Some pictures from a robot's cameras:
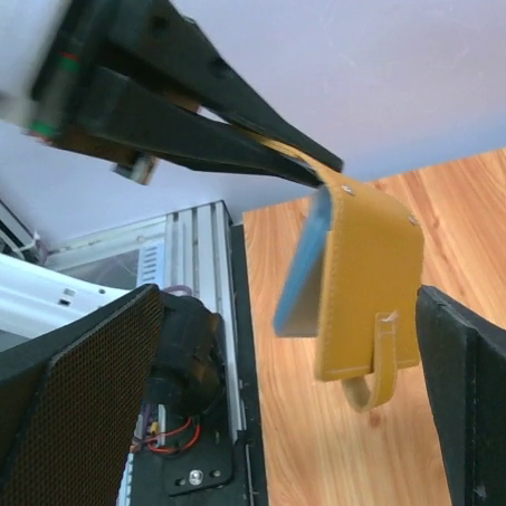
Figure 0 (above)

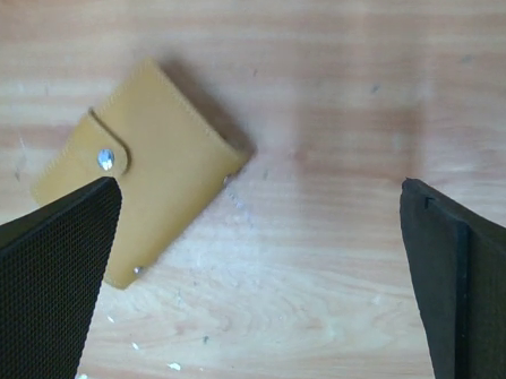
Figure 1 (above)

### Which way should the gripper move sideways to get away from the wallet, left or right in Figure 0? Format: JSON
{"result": "left"}

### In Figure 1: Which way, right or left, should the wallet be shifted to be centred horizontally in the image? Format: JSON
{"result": "right"}

